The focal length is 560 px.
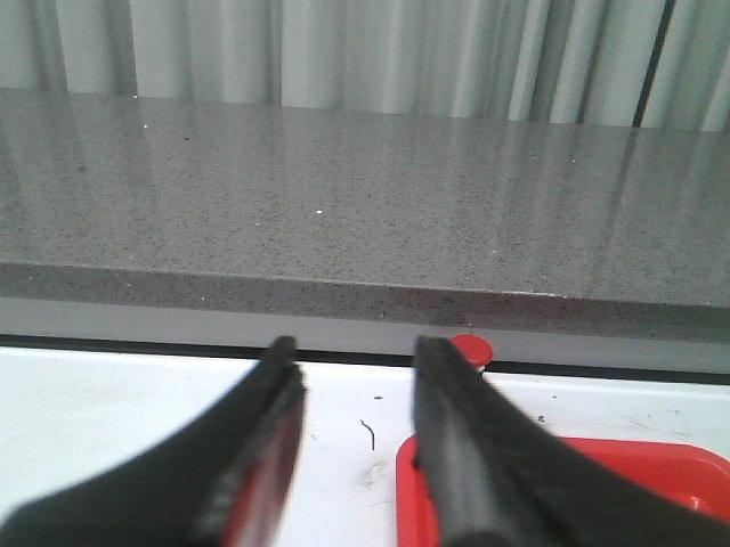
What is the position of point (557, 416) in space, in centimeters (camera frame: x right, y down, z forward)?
(17.2, 15.2, 50.7)

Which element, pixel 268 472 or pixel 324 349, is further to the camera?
pixel 324 349

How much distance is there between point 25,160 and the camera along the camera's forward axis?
2.456ft

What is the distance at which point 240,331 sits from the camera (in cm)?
55.1

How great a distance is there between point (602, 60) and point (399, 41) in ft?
1.29

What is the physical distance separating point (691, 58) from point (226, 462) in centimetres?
123.5

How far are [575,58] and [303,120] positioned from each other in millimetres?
524

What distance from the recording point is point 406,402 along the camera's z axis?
51.2 cm

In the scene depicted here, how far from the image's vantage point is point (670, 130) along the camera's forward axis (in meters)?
1.10

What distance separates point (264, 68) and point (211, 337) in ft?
2.27

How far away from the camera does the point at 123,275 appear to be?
515 millimetres

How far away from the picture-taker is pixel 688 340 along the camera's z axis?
0.53 metres

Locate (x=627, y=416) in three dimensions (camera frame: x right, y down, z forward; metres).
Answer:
(0.237, 0.153, 0.511)

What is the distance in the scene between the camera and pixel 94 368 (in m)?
0.53

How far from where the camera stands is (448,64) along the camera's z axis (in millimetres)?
1072

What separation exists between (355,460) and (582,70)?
0.91 m

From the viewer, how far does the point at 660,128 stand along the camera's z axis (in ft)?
3.65

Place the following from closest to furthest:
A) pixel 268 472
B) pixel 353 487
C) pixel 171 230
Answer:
1. pixel 268 472
2. pixel 353 487
3. pixel 171 230

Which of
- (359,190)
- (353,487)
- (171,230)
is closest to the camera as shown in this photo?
(353,487)

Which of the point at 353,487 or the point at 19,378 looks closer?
the point at 353,487

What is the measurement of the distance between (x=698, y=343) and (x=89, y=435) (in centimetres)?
55.2

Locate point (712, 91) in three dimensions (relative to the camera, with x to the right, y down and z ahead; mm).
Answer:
(661, -299, 1077)

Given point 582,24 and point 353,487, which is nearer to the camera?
point 353,487
